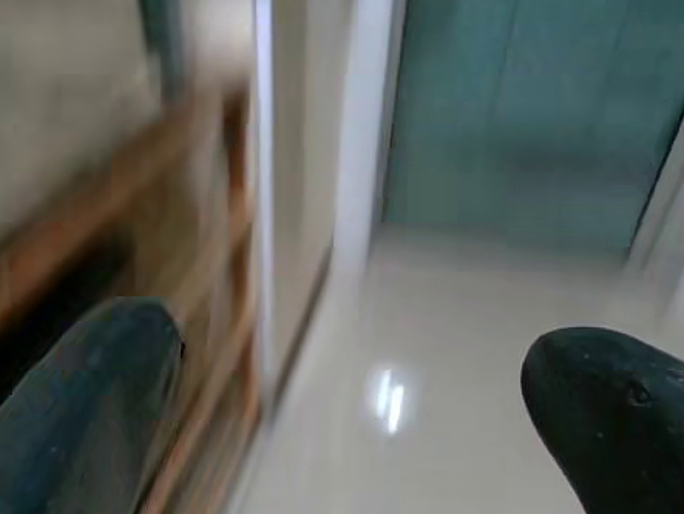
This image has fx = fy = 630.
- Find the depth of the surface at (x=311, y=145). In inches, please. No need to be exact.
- 37 inches.
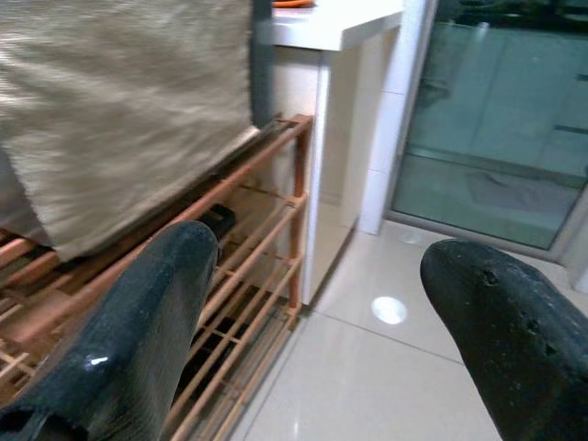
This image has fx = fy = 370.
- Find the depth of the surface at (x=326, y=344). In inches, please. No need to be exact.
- 37 inches.
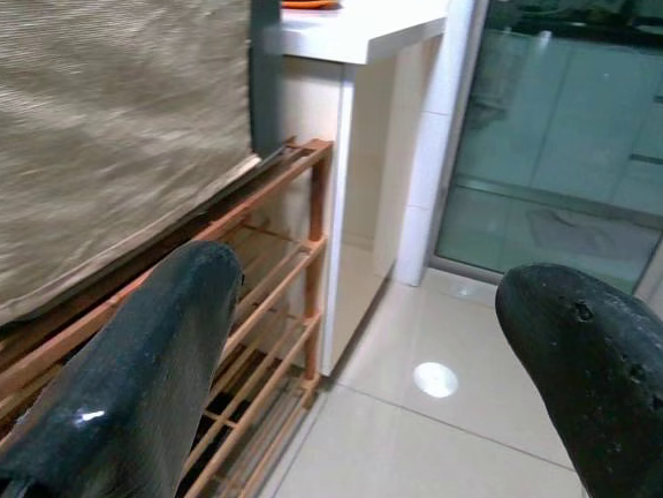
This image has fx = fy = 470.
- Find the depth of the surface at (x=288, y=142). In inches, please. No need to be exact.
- 28 inches.
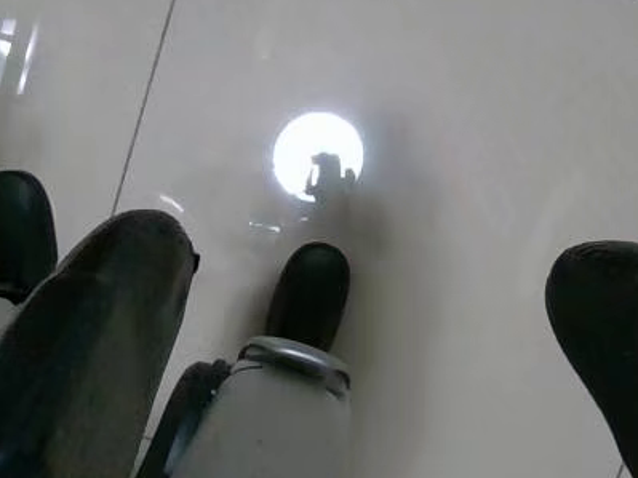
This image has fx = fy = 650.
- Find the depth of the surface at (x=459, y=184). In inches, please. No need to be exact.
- 25 inches.
